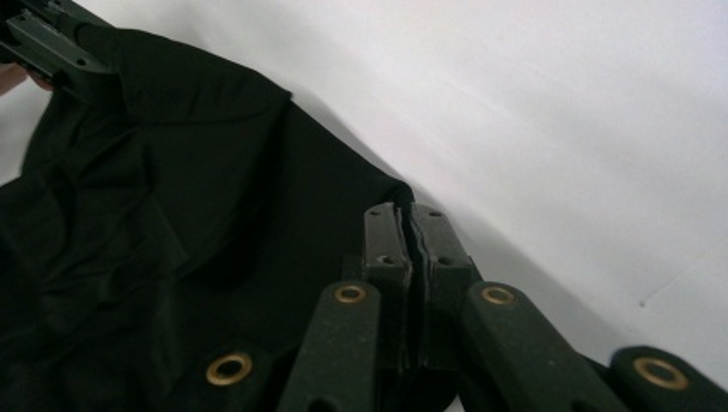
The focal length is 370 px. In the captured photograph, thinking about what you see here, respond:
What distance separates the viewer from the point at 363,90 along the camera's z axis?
0.519 feet

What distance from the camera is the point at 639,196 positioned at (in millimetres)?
102

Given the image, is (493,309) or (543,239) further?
(543,239)

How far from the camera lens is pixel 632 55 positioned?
0.399 ft

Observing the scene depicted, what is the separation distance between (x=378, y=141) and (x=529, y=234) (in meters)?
0.063

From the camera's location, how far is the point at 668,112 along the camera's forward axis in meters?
0.109

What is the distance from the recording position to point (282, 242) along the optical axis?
0.136m

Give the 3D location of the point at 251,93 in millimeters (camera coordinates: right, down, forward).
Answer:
(-49, -49, 163)

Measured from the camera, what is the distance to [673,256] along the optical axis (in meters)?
0.093

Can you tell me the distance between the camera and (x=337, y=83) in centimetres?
16.5

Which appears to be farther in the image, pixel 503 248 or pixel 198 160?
pixel 198 160

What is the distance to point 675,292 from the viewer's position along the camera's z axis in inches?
3.51

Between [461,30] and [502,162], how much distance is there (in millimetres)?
68

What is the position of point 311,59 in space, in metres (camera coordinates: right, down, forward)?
(-0.025, -0.071, 0.180)

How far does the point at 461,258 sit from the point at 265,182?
0.098m

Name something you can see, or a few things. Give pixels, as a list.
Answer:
- garment [174, 196]

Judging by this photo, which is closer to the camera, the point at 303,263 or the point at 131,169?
the point at 303,263

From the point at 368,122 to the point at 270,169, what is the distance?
4.4 centimetres
